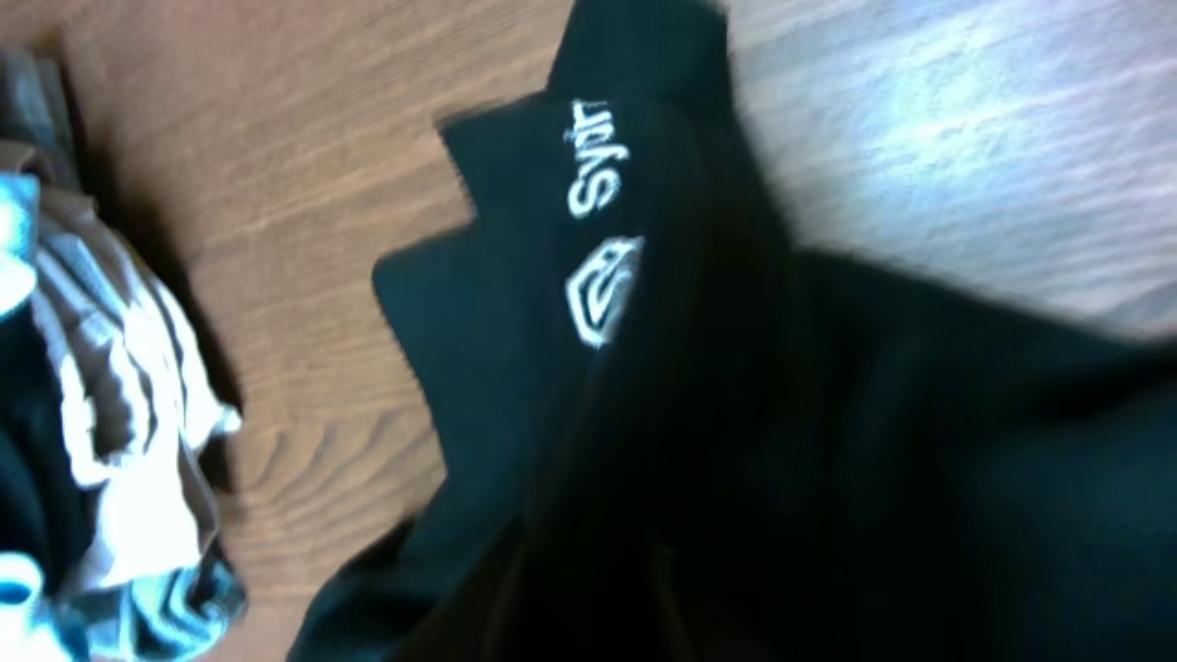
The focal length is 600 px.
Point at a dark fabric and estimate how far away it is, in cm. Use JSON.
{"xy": [46, 530], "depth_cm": 23.9}
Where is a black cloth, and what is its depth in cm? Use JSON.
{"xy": [843, 469], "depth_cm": 18.2}
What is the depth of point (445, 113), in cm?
21.7
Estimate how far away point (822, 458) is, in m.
0.182
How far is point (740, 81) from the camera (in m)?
0.181
